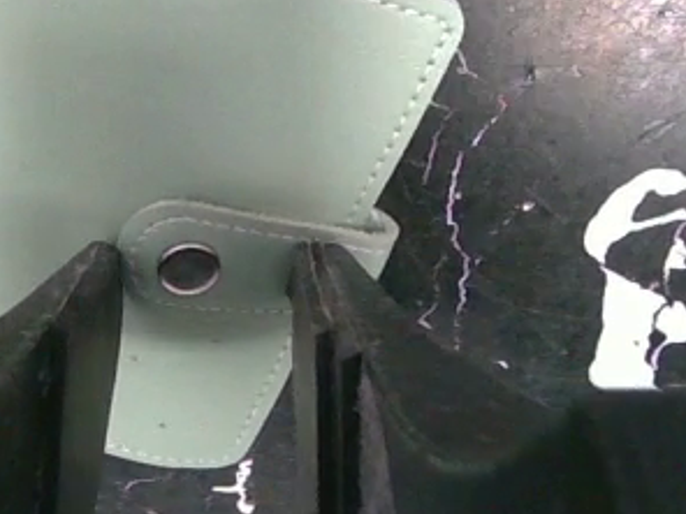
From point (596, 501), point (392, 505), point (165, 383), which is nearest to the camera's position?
point (596, 501)

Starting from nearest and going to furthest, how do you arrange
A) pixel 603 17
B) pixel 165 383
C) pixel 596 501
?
pixel 596 501 < pixel 603 17 < pixel 165 383

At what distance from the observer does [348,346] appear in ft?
0.325

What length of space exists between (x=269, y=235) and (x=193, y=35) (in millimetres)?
34

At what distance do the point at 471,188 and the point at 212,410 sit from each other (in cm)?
6.1

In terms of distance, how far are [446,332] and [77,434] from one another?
0.077 metres

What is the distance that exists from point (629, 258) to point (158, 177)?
8.0 centimetres

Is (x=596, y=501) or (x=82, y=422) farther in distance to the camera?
(x=82, y=422)

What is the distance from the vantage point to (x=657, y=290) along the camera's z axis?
163 mm

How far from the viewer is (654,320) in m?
0.167

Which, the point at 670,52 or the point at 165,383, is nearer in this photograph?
the point at 670,52

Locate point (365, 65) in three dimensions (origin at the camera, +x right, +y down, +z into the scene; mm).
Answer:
(3, -27, 128)

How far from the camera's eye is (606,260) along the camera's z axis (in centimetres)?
16.0

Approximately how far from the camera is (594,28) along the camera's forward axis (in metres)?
0.138

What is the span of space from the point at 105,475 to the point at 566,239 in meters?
0.108

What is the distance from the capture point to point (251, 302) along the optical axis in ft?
0.493

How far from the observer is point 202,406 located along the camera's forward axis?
0.546 ft

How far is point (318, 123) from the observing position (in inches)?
5.22

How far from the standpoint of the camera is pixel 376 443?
0.080 meters

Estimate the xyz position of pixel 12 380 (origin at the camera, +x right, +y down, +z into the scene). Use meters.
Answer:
(-0.031, 0.012, 0.086)

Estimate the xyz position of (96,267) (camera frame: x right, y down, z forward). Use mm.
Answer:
(-35, 1, 129)

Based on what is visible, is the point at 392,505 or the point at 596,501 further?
the point at 392,505

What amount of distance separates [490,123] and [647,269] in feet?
0.128
